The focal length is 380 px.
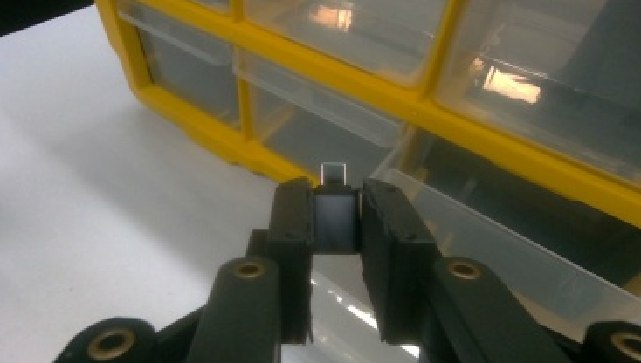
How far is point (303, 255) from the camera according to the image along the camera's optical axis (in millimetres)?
72

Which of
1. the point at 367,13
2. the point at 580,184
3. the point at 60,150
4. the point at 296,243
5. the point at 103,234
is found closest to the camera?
the point at 296,243

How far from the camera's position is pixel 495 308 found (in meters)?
0.06

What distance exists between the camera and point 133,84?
1.074ft

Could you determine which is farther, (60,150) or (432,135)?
(60,150)

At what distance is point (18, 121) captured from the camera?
0.32 m

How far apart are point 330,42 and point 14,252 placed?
0.24m

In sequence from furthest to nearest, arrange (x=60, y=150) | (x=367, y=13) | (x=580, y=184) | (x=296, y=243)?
(x=60, y=150) → (x=367, y=13) → (x=580, y=184) → (x=296, y=243)

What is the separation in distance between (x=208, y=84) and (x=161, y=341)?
0.26 metres

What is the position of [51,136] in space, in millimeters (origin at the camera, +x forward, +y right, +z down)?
(313, -231, -38)

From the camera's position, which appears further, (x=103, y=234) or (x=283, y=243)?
(x=103, y=234)

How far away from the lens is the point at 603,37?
135mm

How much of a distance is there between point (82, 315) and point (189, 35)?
0.617ft

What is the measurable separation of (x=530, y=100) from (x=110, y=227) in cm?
26.4

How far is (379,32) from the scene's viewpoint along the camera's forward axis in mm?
183

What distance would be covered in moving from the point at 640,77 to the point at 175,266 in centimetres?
25.0

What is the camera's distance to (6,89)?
0.35 meters

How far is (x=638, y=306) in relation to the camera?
0.14 meters

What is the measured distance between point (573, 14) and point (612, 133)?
4.8 cm

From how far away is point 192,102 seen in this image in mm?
316

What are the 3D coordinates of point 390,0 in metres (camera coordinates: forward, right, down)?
(0.172, 0.031, -0.081)

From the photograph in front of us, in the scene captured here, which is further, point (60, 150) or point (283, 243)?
point (60, 150)

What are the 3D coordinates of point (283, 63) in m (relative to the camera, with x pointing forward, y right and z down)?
(0.218, -0.021, -0.068)
